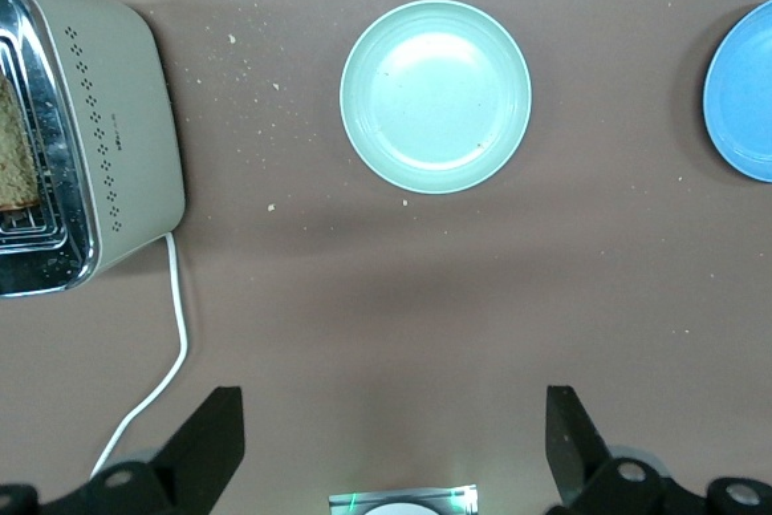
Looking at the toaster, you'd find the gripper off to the right in this shot.
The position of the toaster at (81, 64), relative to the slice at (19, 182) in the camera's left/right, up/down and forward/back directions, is 0.041m to the right, 0.093m up and 0.010m forward.
